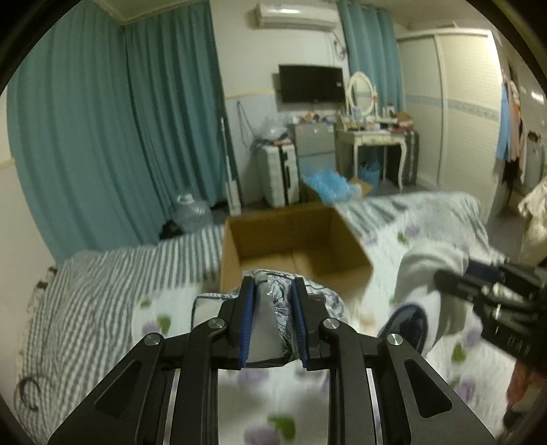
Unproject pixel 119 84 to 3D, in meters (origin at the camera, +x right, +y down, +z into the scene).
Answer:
(-1.322, -1.273, 1.137)

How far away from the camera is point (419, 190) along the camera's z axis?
6.669 feet

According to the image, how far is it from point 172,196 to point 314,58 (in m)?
2.107

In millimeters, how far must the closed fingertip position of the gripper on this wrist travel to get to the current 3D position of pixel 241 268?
307

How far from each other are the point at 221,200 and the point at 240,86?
1224 millimetres

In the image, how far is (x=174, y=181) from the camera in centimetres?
199.1

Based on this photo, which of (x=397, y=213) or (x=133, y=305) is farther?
(x=397, y=213)

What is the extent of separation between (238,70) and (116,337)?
217.9cm

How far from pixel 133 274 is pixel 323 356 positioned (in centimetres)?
53.4

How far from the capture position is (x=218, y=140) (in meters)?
1.951

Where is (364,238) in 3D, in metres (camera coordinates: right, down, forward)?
(0.223, 0.018, 0.469)

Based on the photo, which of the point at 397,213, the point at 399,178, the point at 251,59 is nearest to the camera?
the point at 397,213

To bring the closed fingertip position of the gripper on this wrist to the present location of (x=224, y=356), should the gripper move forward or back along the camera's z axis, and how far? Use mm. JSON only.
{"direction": "back", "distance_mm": 70}

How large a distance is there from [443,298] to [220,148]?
7.116ft

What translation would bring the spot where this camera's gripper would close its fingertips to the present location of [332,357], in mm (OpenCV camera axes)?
(21, 8, -70)

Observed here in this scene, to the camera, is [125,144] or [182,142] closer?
[125,144]

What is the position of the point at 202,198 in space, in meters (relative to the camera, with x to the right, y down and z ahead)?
(-0.749, -0.349, 2.196)

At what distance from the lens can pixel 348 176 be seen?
6.853ft

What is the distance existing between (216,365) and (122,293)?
0.473m

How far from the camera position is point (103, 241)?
0.940 metres

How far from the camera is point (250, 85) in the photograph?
1686 mm

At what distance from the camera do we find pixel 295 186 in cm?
187.9

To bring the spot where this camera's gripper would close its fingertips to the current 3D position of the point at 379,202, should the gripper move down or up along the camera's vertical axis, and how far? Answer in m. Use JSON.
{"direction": "up", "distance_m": 0.122}

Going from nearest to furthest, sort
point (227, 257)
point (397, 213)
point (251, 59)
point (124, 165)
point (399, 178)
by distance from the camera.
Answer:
point (227, 257) → point (397, 213) → point (124, 165) → point (251, 59) → point (399, 178)

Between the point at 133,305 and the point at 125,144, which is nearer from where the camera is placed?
the point at 133,305

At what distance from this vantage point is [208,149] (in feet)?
6.461

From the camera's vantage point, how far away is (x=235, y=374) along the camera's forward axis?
0.847 feet
